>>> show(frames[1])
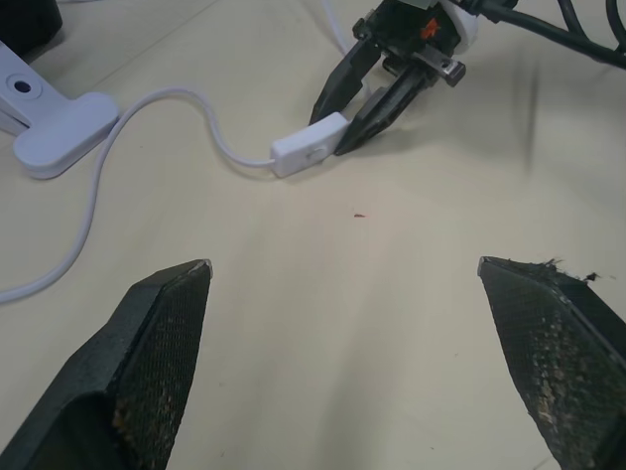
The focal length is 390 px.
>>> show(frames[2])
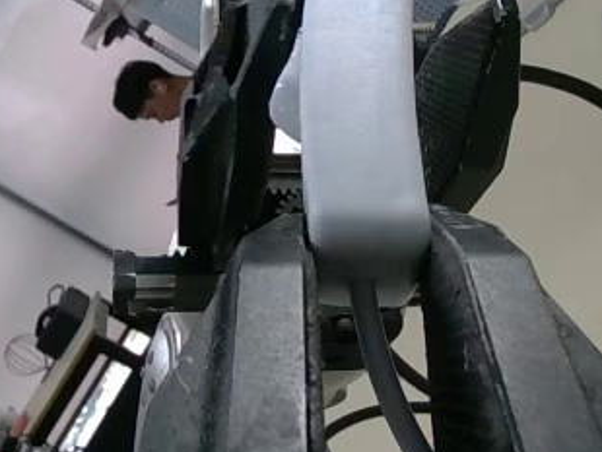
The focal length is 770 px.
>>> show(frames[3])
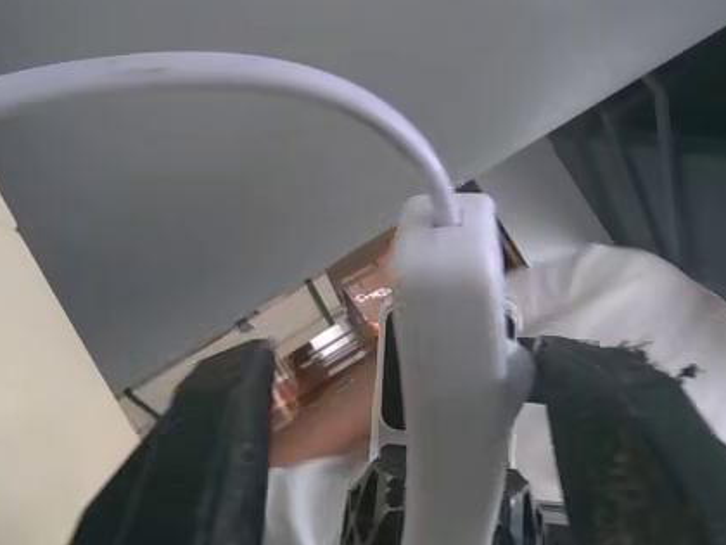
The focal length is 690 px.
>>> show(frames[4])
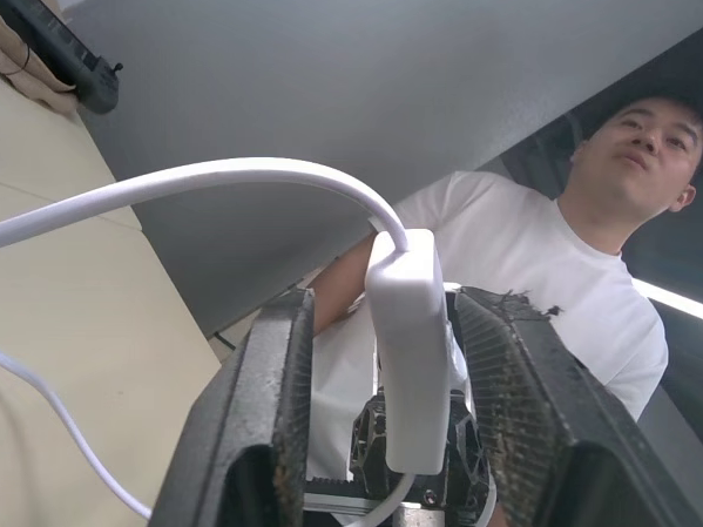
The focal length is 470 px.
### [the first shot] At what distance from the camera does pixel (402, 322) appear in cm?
20.7 cm

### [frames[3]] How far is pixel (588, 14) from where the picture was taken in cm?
98.3 cm

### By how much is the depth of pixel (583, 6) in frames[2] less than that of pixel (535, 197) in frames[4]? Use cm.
29.7 cm

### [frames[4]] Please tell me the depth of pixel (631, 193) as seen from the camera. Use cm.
70.6 cm

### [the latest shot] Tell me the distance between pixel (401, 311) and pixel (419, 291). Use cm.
0.6 cm

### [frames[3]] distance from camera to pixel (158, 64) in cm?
7.4 cm

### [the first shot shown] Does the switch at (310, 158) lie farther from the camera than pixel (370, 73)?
no

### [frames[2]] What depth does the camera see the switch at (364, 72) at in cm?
9.4 cm

